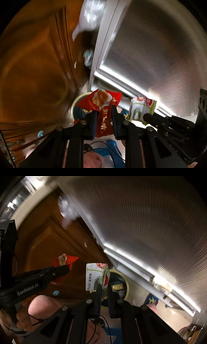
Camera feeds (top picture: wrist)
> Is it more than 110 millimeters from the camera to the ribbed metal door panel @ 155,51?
yep
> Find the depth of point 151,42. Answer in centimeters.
approximately 12.3 centimeters
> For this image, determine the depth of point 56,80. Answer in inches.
approximately 8.1 inches
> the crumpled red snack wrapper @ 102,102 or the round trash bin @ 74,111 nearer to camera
the crumpled red snack wrapper
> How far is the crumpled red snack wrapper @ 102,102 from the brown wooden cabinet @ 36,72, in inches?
approximately 5.3 inches
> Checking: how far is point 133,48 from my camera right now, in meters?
approximately 0.165 meters
